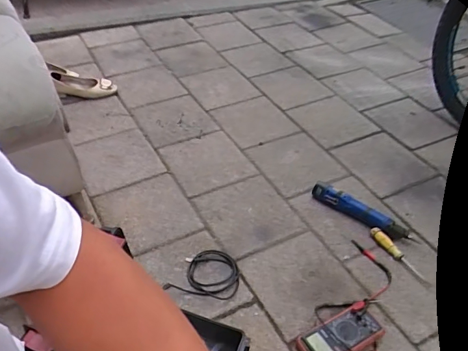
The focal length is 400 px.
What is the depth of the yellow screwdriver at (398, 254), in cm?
102.4
